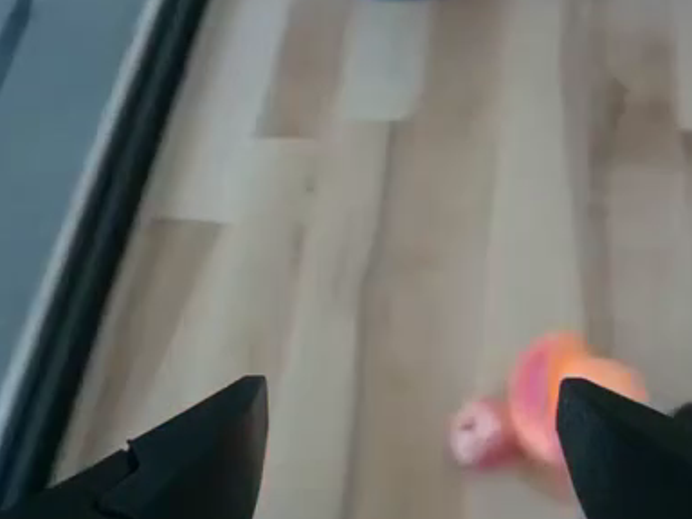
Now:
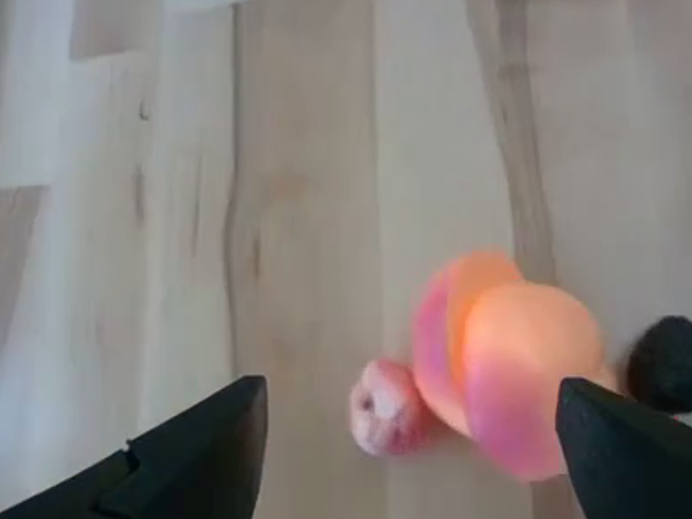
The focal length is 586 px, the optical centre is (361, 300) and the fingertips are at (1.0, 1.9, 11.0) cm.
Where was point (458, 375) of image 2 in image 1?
[546, 414]
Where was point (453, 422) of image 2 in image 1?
[534, 448]
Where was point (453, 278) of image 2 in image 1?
[551, 344]
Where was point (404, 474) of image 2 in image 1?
[480, 485]
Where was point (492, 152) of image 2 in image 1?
[574, 264]
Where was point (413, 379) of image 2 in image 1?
[509, 412]
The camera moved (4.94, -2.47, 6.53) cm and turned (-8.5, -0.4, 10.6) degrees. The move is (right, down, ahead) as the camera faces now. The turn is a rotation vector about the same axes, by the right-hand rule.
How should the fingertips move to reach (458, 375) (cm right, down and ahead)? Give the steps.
Match in image 1: (546, 414)
Lens distortion: small
Without the rotation = (546, 414) rotated by (8.5, 0.4, -10.6) degrees = (558, 291)
Parallax in x = 558 - 458 = 100 px
Pixels from centre = 558 - 361 = 197 px
Depth = (focal length * move right - pixels from centre * move ahead) / parallax = (586 * 4.94 - 197 * 6.53) / 100 = (2894.84 - 1286.41) / 100 = 1608.43 / 100 = 16.1 cm
Right of the camera = (x - centre x) * depth / focal length = (458 - 361) * 16.1 / 586 = 2.7 cm
Down from the camera = (y - centre y) * depth / focal length = (375 - 300) * 16.1 / 586 = 2.1 cm
From the fingertips = (right, down, depth) - fingertips = (2.7, 2.1, 16.1) - (1.0, 1.9, 11.0) = (1.7, 0.2, 5.1) cm
Is that point where the fingertips would close? no
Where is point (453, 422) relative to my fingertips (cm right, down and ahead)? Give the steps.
Match in image 1: (534, 448)
Lens distortion: small
Without the rotation = (534, 448) rotated by (8.5, 0.4, -10.6) degrees = (551, 325)
Parallax in x = 551 - 453 = 98 px
Pixels from centre = 551 - 361 = 190 px
Depth = (focal length * move right - pixels from centre * move ahead) / parallax = (586 * 4.94 - 190 * 6.53) / 98 = (2894.84 - 1240.7) / 98 = 1654.14 / 98 = 16.9 cm
Right of the camera = (x - centre x) * depth / focal length = (453 - 361) * 16.9 / 586 = 2.7 cm
Down from the camera = (y - centre y) * depth / focal length = (422 - 300) * 16.9 / 586 = 3.5 cm
From the fingertips = (right, down, depth) - fingertips = (2.7, 3.5, 16.9) - (1.0, 1.9, 11.0) = (1.7, 1.6, 5.9) cm
Is that point where the fingertips would close? no
